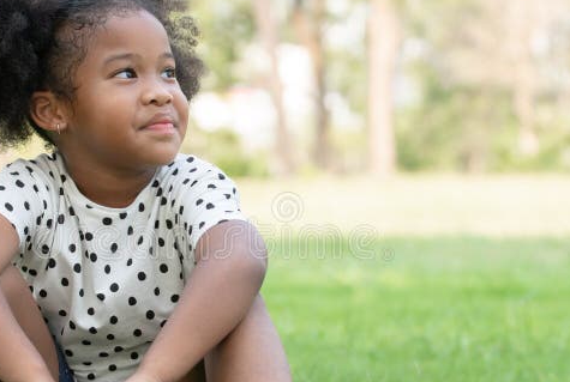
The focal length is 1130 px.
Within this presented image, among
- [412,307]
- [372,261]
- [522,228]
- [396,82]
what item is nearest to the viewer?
[412,307]

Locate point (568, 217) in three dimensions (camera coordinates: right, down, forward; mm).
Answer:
(2900, 274, 11832)

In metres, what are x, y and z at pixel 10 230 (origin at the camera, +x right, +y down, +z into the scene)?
(-0.53, 0.08, 2.16)

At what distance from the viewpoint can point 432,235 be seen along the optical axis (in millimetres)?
9892

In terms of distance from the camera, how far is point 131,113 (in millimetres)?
2309

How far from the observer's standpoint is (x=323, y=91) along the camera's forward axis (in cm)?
3136

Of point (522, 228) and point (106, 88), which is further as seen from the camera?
point (522, 228)

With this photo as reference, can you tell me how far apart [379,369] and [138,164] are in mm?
1736

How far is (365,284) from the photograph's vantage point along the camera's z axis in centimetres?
641

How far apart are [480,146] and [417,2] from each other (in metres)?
10.6

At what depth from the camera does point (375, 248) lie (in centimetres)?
841

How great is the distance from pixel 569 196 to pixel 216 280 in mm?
12974

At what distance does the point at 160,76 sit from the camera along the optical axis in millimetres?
2376

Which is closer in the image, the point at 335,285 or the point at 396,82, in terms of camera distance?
the point at 335,285

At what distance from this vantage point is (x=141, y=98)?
7.59 ft

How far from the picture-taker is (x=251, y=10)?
30.6 metres

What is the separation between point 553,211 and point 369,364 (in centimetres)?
909

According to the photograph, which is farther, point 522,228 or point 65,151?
point 522,228

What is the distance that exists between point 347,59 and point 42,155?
38.7 metres

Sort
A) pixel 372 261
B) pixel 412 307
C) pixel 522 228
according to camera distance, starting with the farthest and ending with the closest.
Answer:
1. pixel 522 228
2. pixel 372 261
3. pixel 412 307

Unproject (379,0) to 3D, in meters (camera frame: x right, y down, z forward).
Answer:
(1.71, -3.45, 20.80)

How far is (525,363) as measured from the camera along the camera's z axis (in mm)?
3927

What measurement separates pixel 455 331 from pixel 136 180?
2496 millimetres
